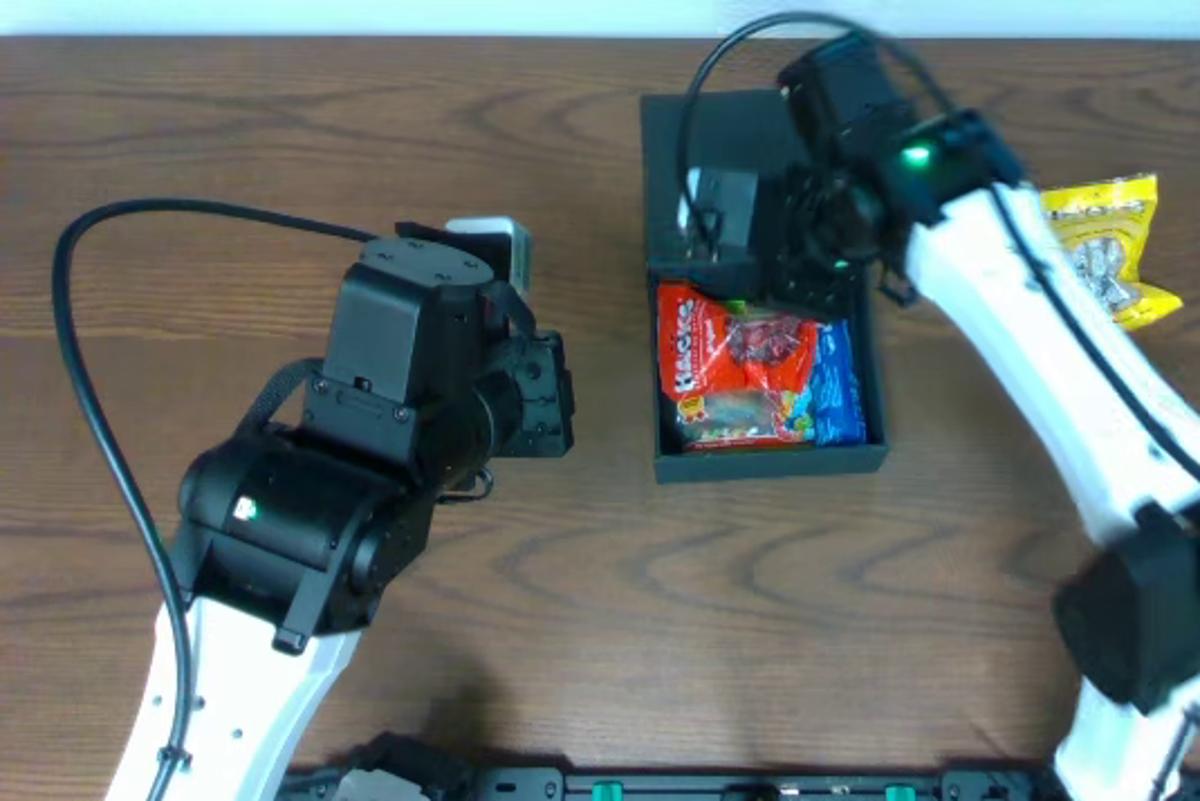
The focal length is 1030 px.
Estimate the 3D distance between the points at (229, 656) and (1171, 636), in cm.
39.9
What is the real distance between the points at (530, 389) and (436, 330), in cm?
11.8
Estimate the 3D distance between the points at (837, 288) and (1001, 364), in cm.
20.7
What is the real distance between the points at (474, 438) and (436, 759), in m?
0.312
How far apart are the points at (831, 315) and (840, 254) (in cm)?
5.7
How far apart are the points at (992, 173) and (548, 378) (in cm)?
25.4
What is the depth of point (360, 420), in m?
0.436
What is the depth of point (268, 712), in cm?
38.8
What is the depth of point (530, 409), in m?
0.556
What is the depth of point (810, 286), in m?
0.698
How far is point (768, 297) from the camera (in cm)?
68.4
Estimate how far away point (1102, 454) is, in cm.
46.0
